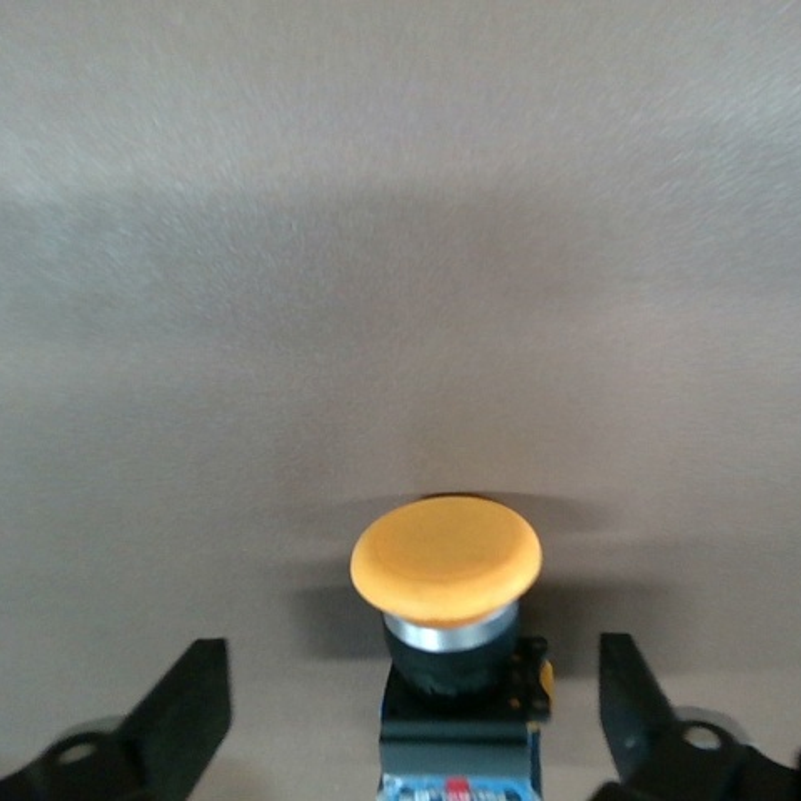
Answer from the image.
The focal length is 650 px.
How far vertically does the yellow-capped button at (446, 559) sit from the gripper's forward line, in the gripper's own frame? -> Up 3.5 centimetres
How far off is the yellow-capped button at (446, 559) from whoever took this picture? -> 12.8 centimetres
